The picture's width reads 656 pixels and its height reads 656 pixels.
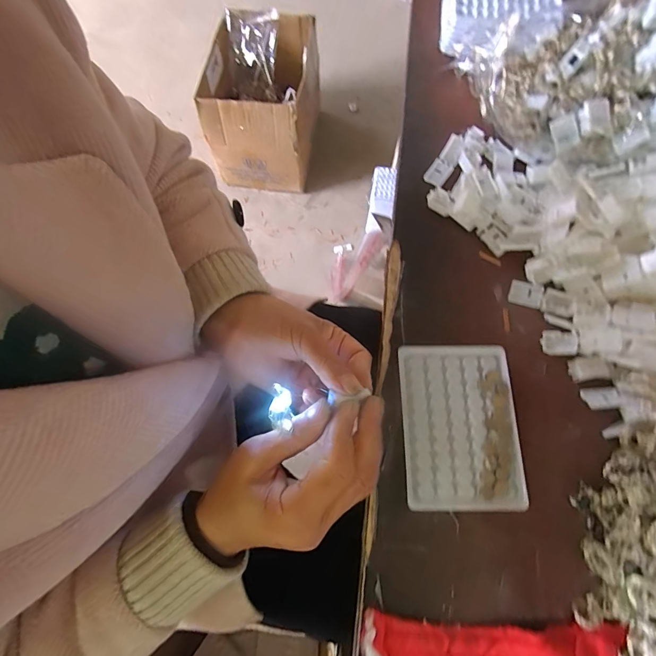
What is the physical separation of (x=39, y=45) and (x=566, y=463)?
0.45m

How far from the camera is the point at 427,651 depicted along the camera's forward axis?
266 mm

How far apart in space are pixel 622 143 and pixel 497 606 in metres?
0.39

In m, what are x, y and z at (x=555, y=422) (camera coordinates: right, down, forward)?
(0.197, 0.082, 0.328)

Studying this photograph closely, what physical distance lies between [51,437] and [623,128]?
46.0cm

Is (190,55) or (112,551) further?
(190,55)

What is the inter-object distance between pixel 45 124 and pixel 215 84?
1.12m

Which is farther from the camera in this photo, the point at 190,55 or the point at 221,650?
the point at 190,55

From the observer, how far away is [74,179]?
21.2 cm

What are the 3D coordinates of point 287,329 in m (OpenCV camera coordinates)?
(-0.029, 0.001, 0.275)

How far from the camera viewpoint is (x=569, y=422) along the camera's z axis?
32.7 cm

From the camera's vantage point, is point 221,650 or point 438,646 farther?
point 221,650

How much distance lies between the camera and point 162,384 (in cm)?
24.4

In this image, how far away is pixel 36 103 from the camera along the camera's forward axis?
7.77 inches

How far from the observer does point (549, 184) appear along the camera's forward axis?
14.63 inches

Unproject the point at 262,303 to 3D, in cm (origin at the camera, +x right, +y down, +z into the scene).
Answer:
(-4.9, -1.8, 28.7)

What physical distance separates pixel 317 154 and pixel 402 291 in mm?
1126

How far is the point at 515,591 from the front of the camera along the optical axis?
0.28m

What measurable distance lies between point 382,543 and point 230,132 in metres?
1.12

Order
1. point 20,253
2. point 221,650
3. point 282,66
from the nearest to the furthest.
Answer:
point 20,253
point 221,650
point 282,66

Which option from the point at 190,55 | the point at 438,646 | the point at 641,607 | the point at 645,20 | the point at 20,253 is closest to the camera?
the point at 20,253

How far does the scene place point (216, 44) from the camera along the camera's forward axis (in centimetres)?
106.6

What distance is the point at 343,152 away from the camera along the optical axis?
1.30 metres
